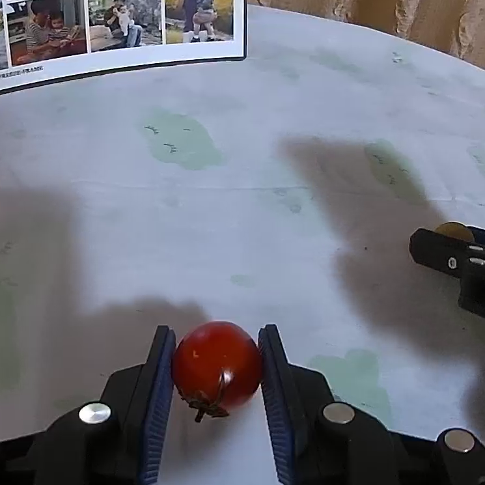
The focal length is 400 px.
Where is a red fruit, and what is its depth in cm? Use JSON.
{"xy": [215, 368], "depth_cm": 10.2}
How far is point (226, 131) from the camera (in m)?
0.262
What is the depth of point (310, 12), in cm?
58.9
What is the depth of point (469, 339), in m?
0.171
